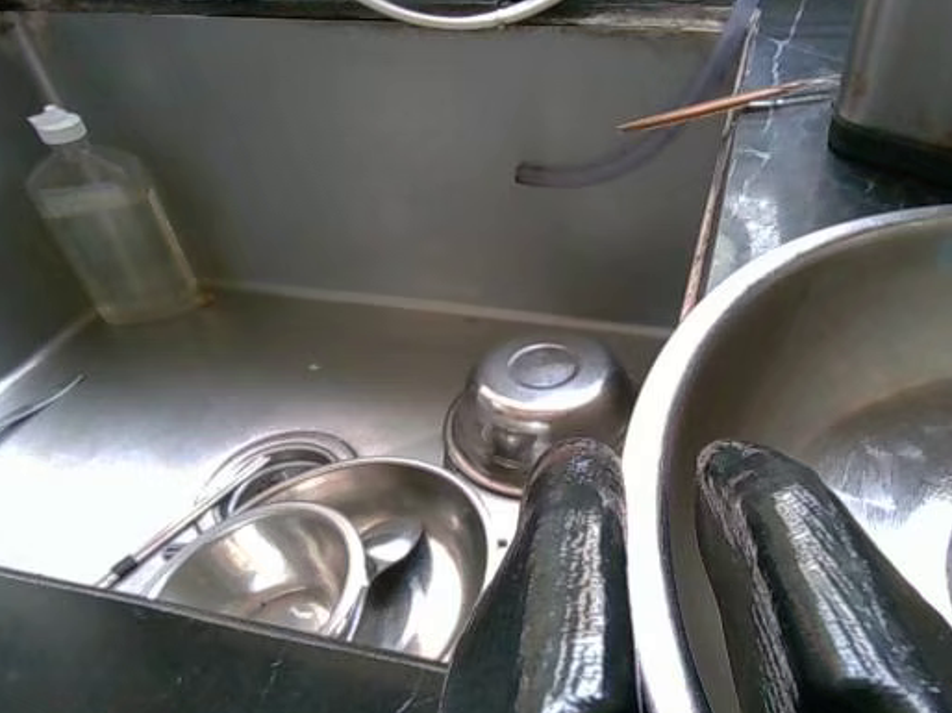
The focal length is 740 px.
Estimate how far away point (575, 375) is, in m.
0.490
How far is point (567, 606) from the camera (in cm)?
6.5
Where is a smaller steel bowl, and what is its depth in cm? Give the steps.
Location: (538, 393)
Endpoints: (444, 452), (619, 366)
Size in pixels = sqrt((619 - 444)^2 + (452 - 366)^2) = 195 px
Actual size: about 13.1 cm
Depth = focal length * actual size / size in pixels = 740 * 13.1 / 195 = 49.7 cm
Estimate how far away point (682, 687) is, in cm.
7.4
